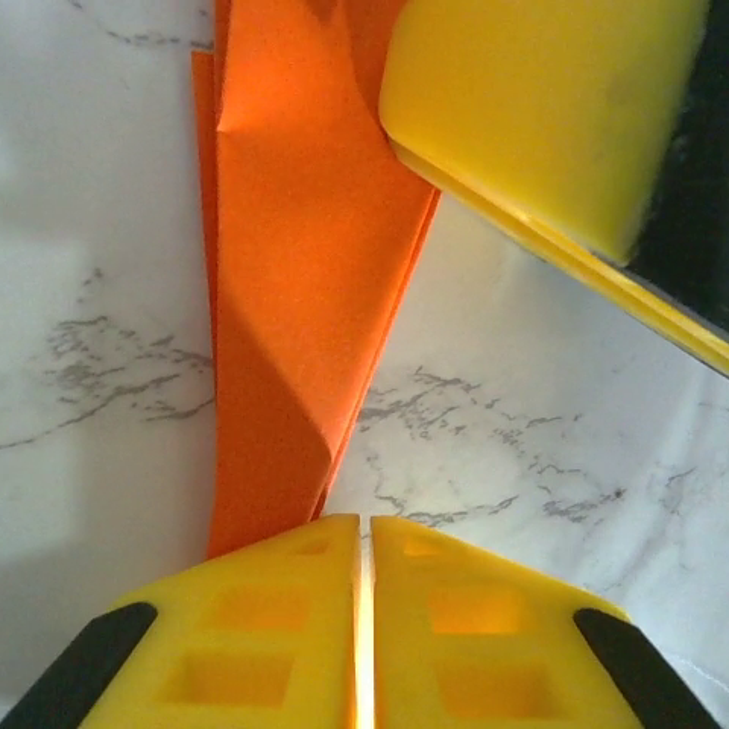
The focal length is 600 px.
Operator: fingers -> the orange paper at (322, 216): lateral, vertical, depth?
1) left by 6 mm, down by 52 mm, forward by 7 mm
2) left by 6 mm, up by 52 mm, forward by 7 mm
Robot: 2) left by 6 mm, up by 52 mm, forward by 7 mm
